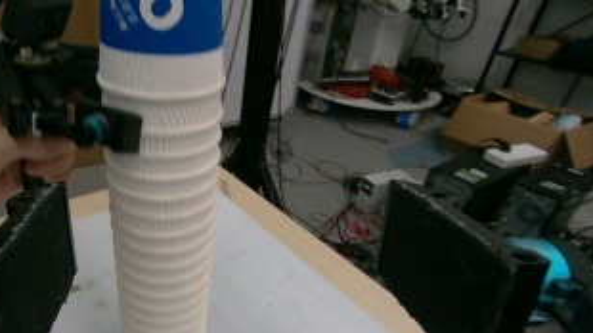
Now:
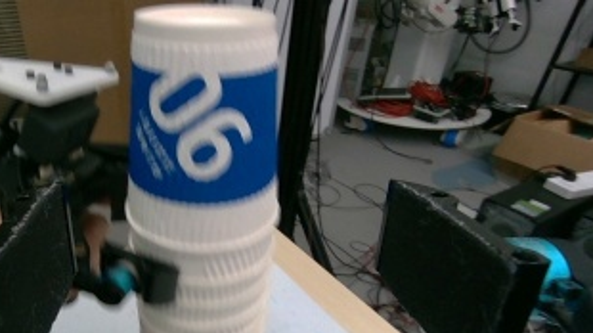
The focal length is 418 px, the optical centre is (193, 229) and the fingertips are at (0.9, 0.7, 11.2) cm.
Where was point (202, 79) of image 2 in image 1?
out of view
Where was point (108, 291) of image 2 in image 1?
[83, 135]
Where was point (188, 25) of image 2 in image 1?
out of view
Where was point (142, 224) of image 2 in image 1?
[111, 81]
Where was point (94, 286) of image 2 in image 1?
[70, 130]
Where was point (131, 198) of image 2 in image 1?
[99, 58]
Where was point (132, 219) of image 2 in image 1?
[103, 80]
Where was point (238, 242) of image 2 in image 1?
[190, 93]
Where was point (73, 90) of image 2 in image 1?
out of view
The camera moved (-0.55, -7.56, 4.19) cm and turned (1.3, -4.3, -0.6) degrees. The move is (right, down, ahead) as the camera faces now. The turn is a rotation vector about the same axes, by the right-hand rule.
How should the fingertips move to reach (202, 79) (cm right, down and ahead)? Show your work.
Match in image 1: out of view, so can't triangulate
Depth by eye ≈ 15.0 cm
Right of the camera = (x - centre x) * depth / focal length = (202 - 193) * 15.0 / 418 = 0.3 cm
Down from the camera = (y - centre y) * depth / focal length = (79 - 229) * 15.0 / 418 = -5.4 cm
From the fingertips = (right, down, depth) - fingertips = (0.3, -5.4, 15.0) - (0.9, 0.7, 11.2) = (-0.6, -6.1, 3.8) cm
Would closing now pinch that exact spot? no
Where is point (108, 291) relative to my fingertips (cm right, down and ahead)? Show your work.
Match in image 1: (83, 135)
Lens distortion: small
Corrected for the turn = (83, 135) rotated by (-1.3, 4.3, 0.6) degrees = (117, 145)
Shift in y = 145 - 291 = -146 px
Pixels from centre = 145 - 229 = -84 px
Depth = (focal length * move down - pixels from centre * move ahead) / shift = (418 * (-7.56) - (-84) * 4.19) / (-146) = (-3160.08 - (-351.96)) / (-146) = -2808.12 / (-146) = 19.2 cm
Right of the camera = (x - centre x) * depth / focal length = (108 - 193) * 19.2 / 418 = -3.9 cm
Down from the camera = (y - centre y) * depth / focal length = (291 - 229) * 19.2 / 418 = 2.8 cm
From the fingertips = (right, down, depth) - fingertips = (-3.9, 2.8, 19.2) - (0.9, 0.7, 11.2) = (-4.8, 2.1, 8.0) cm
Would closing now pinch that exact spot? no
